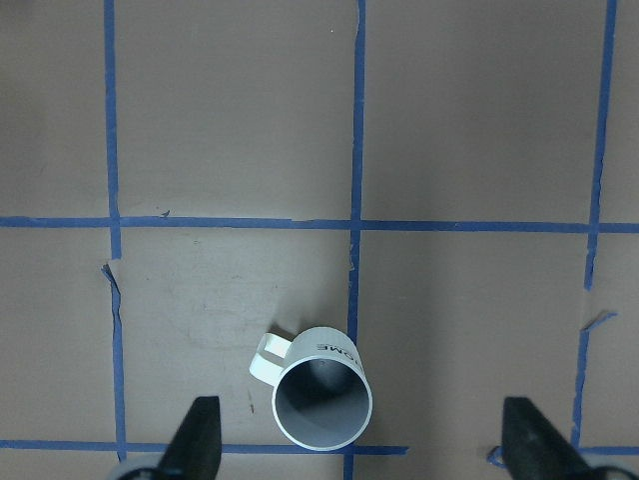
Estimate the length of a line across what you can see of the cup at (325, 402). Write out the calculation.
Real span ≈ 10.7 cm
Edges: (292, 340), (347, 443)
Span in pixels = √((347 − 292)² + (443 − 340)²) = 117 px
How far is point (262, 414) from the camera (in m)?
0.484
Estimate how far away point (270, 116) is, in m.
0.449
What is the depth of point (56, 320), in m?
0.470
